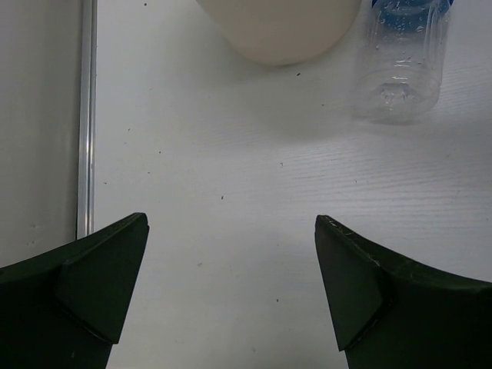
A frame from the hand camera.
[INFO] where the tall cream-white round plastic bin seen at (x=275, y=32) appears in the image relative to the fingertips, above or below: Above.
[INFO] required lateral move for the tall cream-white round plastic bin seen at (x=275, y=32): Right.
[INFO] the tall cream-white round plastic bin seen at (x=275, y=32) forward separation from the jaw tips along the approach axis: 196 mm.
